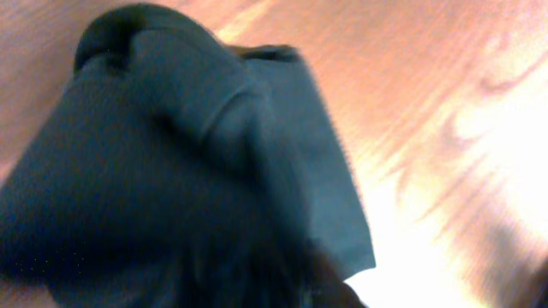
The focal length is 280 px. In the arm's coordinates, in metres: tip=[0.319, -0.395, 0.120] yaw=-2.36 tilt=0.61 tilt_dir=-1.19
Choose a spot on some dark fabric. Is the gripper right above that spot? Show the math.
Dark fabric: at (183, 154)
Where the gripper would land: (238, 217)
Error right in the picture ≈ -0.036 m
Error up in the picture ≈ 0.041 m
Picture right, in the arm's axes = (cos(yaw), sin(yaw)) = (cos(-2.36), sin(-2.36)) = (-0.710, -0.704)
Picture up, in the arm's axes = (-sin(yaw), cos(yaw)) = (0.704, -0.710)
Move = error right × picture right + error up × picture up = -0.036 × (-0.710, -0.704) + 0.041 × (0.704, -0.710) = (0.054, -0.004) m
Target = tip + move = (0.319, -0.395) + (0.054, -0.004) = (0.373, -0.399) m
Distance to move = √(0.054² + (-0.004)²) = 0.054 m
Lined up (within 0.02 m)? 0.054 ≥ 0.02, so no
